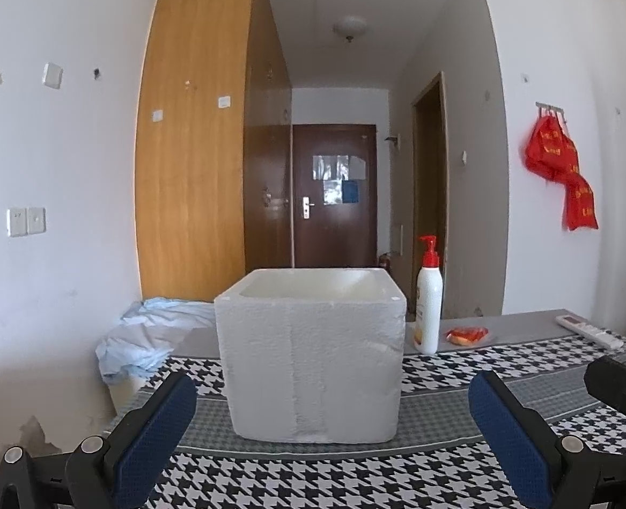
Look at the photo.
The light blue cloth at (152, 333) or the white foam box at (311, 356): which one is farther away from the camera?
The farther one is the light blue cloth.

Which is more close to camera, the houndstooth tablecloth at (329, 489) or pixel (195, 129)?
The houndstooth tablecloth at (329, 489), I think.

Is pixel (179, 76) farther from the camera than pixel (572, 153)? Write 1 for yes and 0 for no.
1

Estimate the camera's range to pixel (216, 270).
About 5.1 ft.

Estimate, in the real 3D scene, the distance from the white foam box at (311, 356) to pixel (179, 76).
approx 5.4 ft

